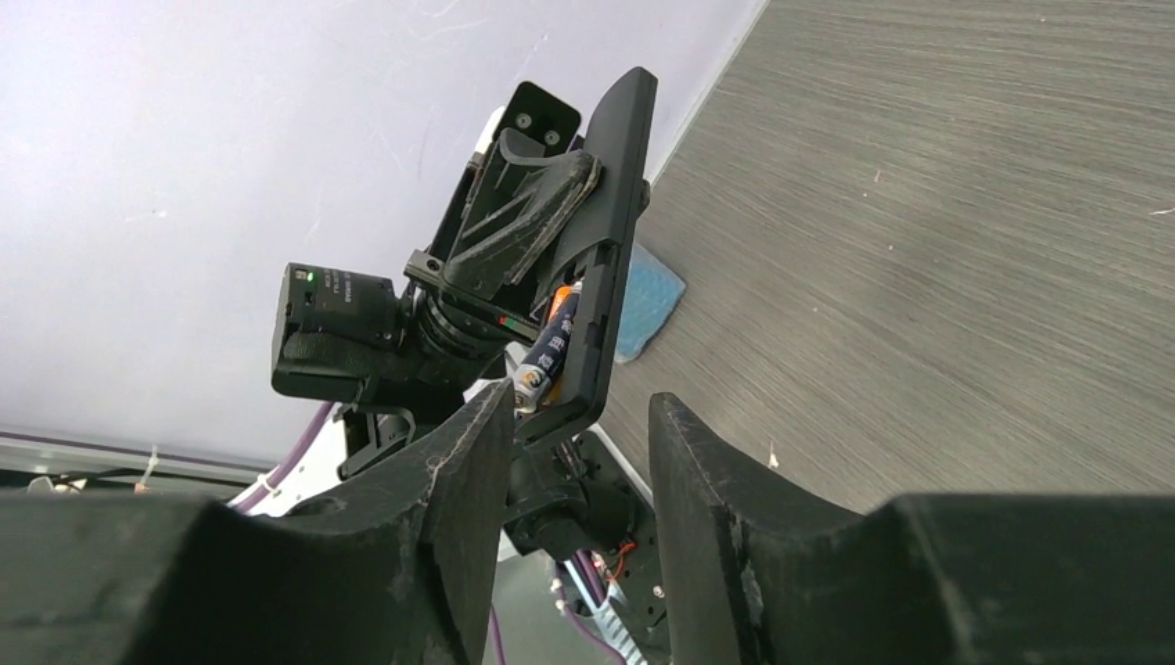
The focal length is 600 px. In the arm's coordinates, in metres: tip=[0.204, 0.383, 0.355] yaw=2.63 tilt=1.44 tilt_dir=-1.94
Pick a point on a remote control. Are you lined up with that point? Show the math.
Remote control: pixel (617, 208)
Spot straight below the gripper: (578, 402)
Offset right in the picture ≈ 0.004 m
Offset up in the picture ≈ 0.066 m
Picture right, in the arm's axes = (cos(yaw), sin(yaw)) = (cos(2.63), sin(2.63)) = (-0.872, 0.490)
Picture up, in the arm's axes = (-sin(yaw), cos(yaw)) = (-0.490, -0.872)
Move = offset right · picture right + offset up · picture up = 0.004 · (-0.872, 0.490) + 0.066 · (-0.490, -0.872) = (-0.036, -0.056) m
Goal = tip + move = (0.204, 0.383) + (-0.036, -0.056) = (0.168, 0.327) m
Distance to move = √((-0.036)² + (-0.056)²) = 0.067 m
Lined up (within 0.02 m)? 0.067 ≥ 0.02, so no
